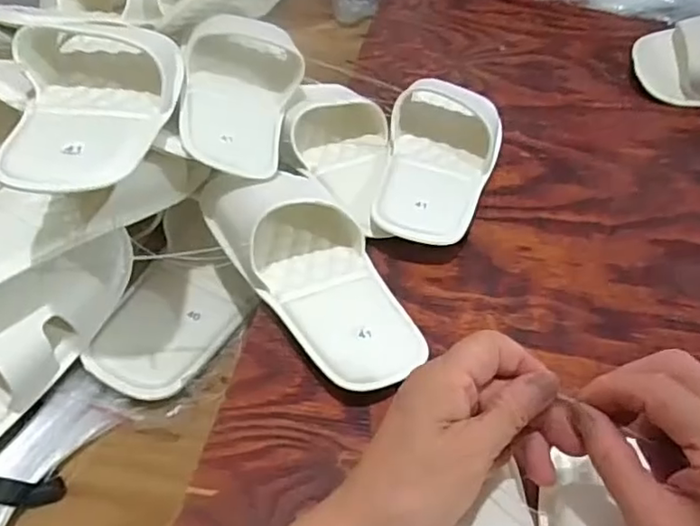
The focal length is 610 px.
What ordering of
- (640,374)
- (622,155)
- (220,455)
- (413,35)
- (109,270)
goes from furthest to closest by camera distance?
(413,35), (622,155), (109,270), (220,455), (640,374)

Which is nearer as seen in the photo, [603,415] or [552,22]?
[603,415]

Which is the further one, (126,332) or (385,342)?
(126,332)

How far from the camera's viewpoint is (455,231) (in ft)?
1.533

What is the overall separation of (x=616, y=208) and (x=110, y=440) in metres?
0.436

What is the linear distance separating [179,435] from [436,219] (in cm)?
24.5

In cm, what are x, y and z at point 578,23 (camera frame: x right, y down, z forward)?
(28.9, -30.2, 75.1)

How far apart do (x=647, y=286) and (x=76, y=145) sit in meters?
0.403

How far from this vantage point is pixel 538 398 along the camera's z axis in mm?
285

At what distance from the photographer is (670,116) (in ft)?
1.962

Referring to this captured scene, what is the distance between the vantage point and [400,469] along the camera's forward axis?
260 mm

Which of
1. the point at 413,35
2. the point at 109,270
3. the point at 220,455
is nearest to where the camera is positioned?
the point at 220,455

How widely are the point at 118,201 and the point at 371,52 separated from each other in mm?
389

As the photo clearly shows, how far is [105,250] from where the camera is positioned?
467mm

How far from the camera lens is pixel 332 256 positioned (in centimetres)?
46.8

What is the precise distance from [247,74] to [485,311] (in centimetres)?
29.9

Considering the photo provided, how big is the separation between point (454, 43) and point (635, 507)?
23.18 inches

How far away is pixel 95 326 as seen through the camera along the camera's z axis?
1.528ft

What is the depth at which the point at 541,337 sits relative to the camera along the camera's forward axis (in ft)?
1.404

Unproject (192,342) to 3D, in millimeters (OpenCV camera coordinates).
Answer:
(-120, 61, 478)

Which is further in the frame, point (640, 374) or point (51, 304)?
point (51, 304)

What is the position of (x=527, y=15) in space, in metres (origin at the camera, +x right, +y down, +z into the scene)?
(0.231, -0.322, 0.777)

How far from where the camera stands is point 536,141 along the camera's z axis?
579mm
